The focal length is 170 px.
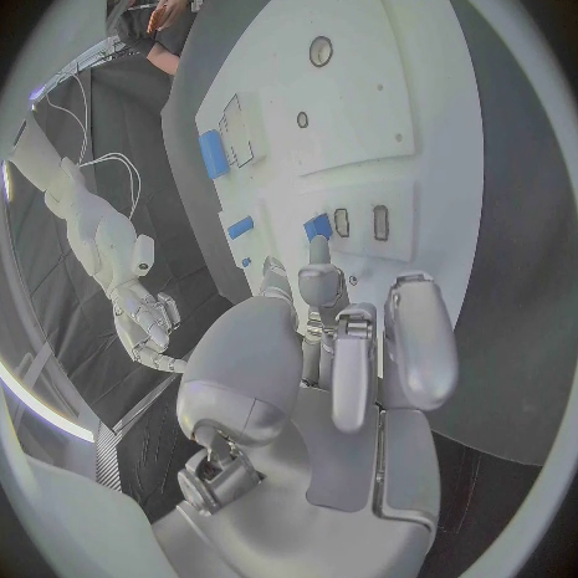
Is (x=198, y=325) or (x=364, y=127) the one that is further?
(x=198, y=325)

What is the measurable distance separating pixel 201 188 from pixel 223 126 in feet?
0.715

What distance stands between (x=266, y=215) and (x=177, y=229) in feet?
3.193

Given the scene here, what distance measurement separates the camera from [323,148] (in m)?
0.123

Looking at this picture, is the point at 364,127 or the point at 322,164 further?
the point at 322,164

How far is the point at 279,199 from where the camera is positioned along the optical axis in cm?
19.8

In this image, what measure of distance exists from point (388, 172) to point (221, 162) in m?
0.234

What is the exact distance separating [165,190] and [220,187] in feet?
2.691

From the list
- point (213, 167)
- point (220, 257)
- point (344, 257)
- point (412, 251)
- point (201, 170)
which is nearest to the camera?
point (412, 251)

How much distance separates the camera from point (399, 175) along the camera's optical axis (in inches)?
3.87

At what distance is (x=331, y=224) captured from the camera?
0.518 feet

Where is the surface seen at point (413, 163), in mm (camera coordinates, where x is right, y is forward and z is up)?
(87, 87, 71)

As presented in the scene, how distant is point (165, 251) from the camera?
881 millimetres

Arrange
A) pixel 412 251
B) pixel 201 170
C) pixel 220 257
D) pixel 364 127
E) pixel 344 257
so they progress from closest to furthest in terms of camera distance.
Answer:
pixel 364 127 → pixel 412 251 → pixel 344 257 → pixel 201 170 → pixel 220 257

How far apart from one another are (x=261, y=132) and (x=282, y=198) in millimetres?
69

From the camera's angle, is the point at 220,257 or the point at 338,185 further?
the point at 220,257

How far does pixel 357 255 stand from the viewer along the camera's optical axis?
0.162 metres

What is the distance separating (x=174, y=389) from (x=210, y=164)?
1173 millimetres

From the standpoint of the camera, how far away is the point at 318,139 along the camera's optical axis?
0.122 meters

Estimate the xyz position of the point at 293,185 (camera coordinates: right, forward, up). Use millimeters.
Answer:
(5, 171, 90)

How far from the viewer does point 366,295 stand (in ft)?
0.587

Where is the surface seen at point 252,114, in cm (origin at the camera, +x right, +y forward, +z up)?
(-4.1, 15.0, 15.8)

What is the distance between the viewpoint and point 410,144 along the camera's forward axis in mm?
78
